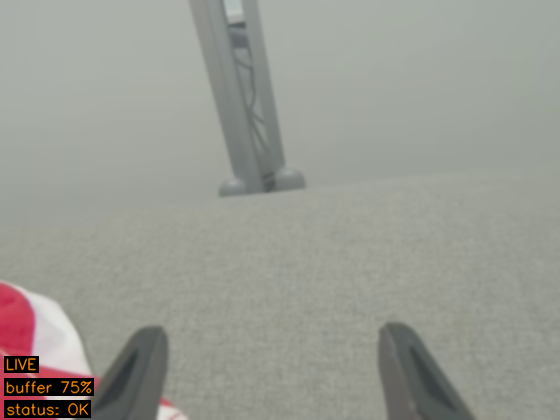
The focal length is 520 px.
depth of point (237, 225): 34.2 centimeters
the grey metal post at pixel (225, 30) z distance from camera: 64.0 centimeters
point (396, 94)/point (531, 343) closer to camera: Point (531, 343)
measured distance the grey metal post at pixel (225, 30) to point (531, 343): 52.8 centimeters
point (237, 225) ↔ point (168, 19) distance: 38.0 centimeters
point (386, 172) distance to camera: 70.8 centimeters
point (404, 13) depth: 61.2 centimeters
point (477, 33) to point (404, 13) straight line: 8.3 centimeters
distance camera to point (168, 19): 63.2 centimeters
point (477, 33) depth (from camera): 61.3 centimeters
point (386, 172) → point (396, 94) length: 10.0 centimeters
